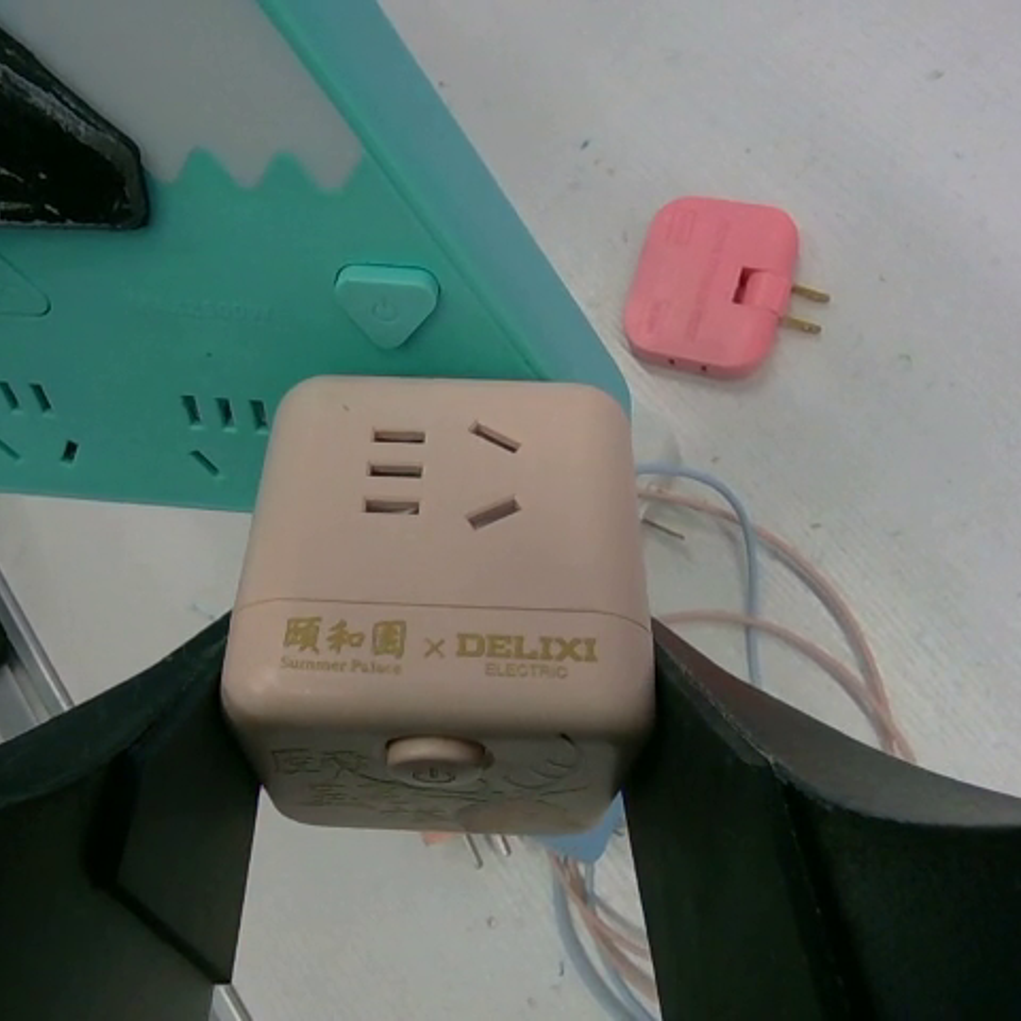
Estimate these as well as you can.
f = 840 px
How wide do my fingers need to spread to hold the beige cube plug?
Approximately 5.3 cm.
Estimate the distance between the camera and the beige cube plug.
Roughly 10.7 cm from the viewpoint.
